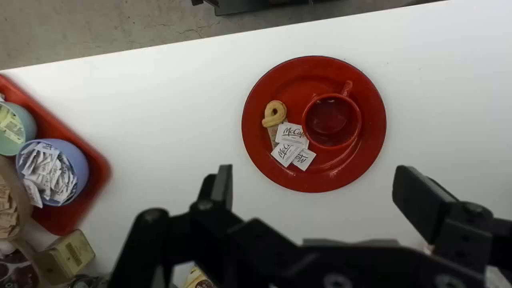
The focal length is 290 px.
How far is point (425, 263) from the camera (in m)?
0.09
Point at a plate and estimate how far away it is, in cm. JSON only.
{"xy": [302, 85], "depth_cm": 54.2}
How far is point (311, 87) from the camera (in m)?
0.54
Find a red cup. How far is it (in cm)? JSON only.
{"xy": [332, 122], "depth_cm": 54.3}
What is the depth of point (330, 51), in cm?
52.0
